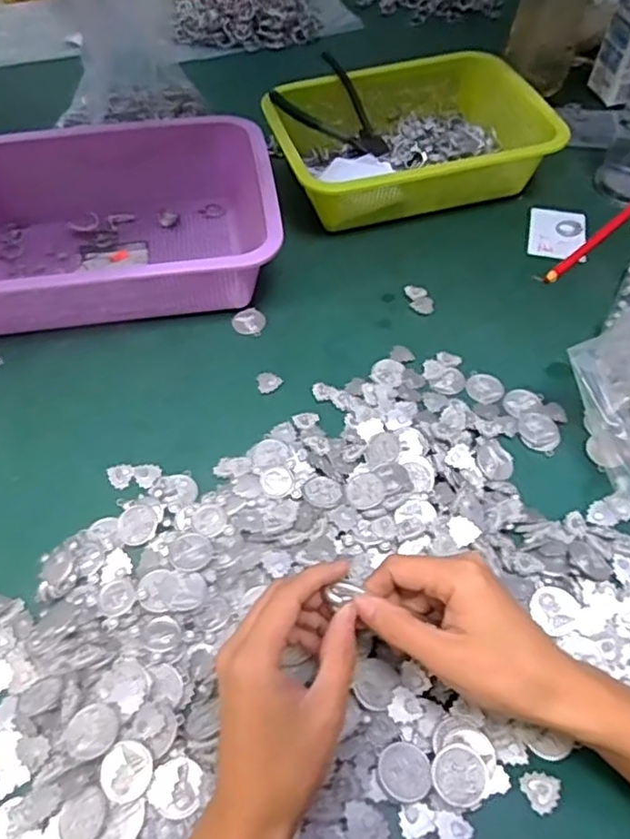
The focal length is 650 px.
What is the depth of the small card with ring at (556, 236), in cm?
64.1
